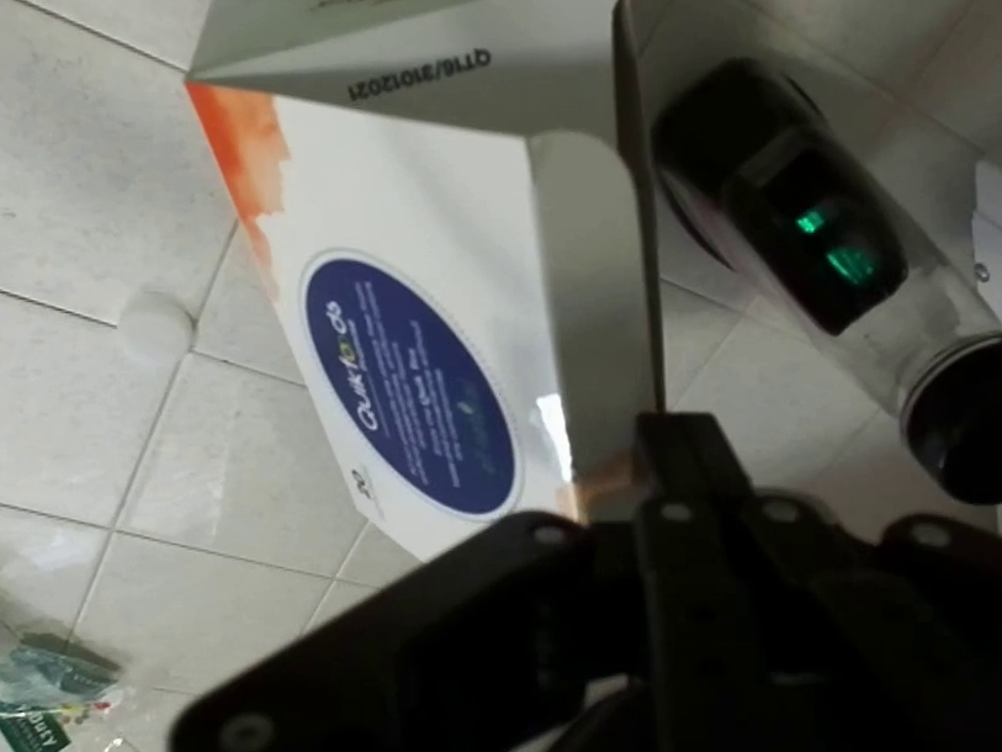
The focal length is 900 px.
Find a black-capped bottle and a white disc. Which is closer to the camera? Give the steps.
Black-capped bottle: at (838, 258), depth ≈ 26.6 cm
White disc: at (155, 327), depth ≈ 36.3 cm
Depths: 26.6 < 36.3
Closer to the camera: black-capped bottle
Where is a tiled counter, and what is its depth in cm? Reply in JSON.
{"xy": [6, 390], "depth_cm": 36.8}
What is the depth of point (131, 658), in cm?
47.6
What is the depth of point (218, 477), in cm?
41.5
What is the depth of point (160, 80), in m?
0.309
